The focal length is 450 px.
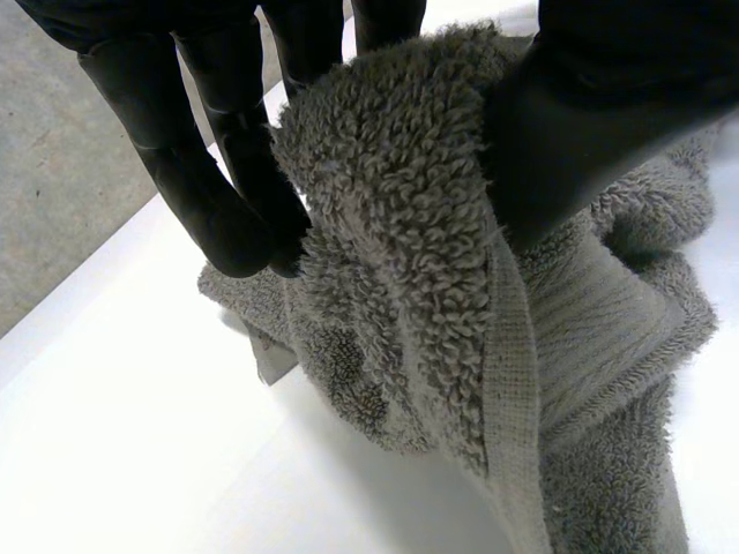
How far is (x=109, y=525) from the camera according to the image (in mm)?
332

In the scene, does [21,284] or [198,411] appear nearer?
[198,411]

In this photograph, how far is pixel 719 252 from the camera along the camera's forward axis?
302 mm

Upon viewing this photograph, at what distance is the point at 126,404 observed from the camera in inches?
15.96

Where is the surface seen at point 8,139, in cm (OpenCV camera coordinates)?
(-44.8, -17.6, 55.7)

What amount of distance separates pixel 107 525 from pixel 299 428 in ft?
0.527

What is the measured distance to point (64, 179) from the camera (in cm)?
60.2

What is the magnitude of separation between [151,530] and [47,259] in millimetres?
460

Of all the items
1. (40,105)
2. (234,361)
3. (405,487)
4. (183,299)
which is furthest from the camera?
(40,105)

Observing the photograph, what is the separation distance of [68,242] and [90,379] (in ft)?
0.900

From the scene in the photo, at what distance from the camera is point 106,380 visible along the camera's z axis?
433 mm

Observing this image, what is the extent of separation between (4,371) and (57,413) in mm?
171

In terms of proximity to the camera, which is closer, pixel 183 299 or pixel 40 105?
pixel 183 299

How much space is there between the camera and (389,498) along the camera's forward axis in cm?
28.0

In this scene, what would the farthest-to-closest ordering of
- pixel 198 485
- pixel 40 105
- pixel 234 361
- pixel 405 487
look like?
pixel 40 105, pixel 234 361, pixel 198 485, pixel 405 487

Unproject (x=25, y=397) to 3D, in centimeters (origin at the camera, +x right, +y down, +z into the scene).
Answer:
(-36.1, 12.3, 47.0)

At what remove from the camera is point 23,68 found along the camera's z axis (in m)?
0.548

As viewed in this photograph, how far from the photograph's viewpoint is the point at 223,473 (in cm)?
32.9

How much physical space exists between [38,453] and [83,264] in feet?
1.003

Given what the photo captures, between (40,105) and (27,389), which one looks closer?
(27,389)

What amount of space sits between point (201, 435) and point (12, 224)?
444 millimetres

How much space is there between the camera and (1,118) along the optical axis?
54.8cm

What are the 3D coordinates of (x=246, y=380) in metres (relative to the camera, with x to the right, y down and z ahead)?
(-0.103, 0.083, 0.377)
